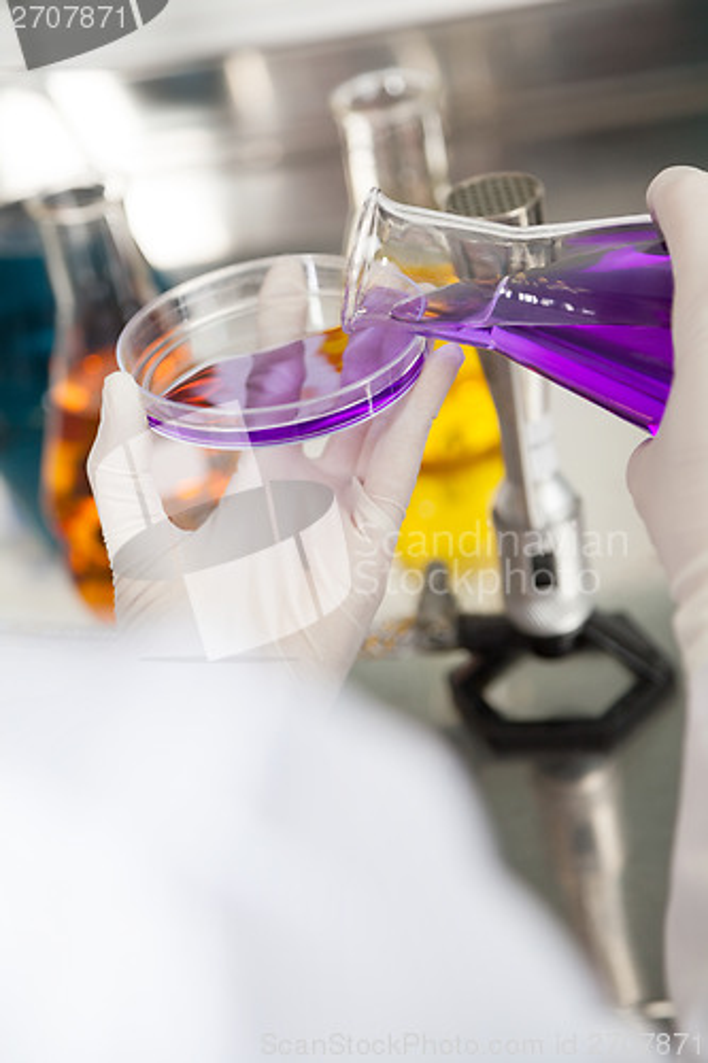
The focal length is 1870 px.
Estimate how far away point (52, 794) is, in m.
0.513
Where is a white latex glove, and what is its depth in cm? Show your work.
Pixel: (264, 530)
Edges: (115, 594), (460, 364)
Apparent size = sqrt((460 - 115)^2 + (594 - 364)^2) = 415 px
Real size: about 11.8 cm
Depth = focal length * real size / apparent size = 1870 * 11.8 / 415 = 53.2 cm
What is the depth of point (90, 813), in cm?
51.8
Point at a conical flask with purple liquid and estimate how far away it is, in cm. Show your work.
Pixel: (526, 296)
Edges: (351, 245), (670, 339)
Apparent size = sqrt((670 - 351)^2 + (339 - 245)^2) = 333 px
Real size: about 8.5 cm
Depth = focal length * real size / apparent size = 1870 * 8.5 / 333 = 47.7 cm
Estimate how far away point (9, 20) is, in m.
0.744
